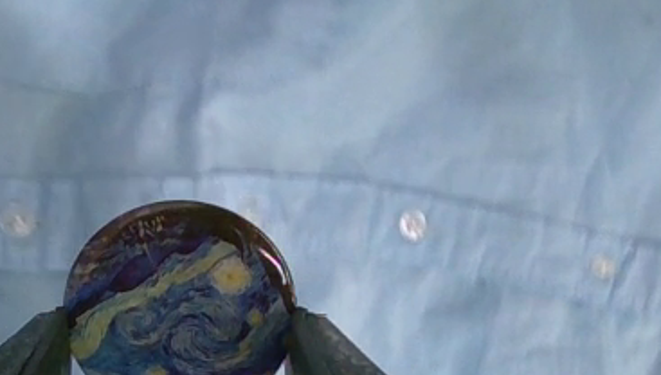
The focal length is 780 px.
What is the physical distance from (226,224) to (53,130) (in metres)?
0.128

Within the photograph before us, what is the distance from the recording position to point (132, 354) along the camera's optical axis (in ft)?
0.454

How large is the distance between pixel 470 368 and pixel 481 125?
0.101 metres

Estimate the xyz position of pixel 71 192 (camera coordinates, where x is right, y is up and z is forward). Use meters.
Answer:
(-0.081, -0.001, 0.234)

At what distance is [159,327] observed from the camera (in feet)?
0.452

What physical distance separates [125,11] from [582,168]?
196 mm

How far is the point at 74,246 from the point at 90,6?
0.080 m

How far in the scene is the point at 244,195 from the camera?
0.257 metres

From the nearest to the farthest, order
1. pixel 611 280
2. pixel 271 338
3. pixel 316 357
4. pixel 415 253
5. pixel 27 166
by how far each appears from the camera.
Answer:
pixel 316 357, pixel 271 338, pixel 27 166, pixel 415 253, pixel 611 280

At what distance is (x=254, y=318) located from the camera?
14.1 cm

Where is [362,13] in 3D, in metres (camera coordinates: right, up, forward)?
(0.009, 0.057, 0.263)

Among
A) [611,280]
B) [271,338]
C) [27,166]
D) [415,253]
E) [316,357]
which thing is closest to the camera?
[316,357]

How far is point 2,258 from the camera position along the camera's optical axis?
0.740 feet

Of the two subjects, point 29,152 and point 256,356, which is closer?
point 256,356

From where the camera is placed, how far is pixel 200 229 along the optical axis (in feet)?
0.448

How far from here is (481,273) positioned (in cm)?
32.9

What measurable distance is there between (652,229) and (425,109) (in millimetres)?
120

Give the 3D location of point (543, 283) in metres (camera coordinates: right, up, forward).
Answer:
(0.086, -0.041, 0.338)

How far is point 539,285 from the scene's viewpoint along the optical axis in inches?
13.29

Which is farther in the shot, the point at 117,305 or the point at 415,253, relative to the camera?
the point at 415,253

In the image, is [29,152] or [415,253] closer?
[29,152]

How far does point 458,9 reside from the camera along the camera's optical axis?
0.970ft

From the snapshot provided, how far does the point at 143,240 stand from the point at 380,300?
19.6cm
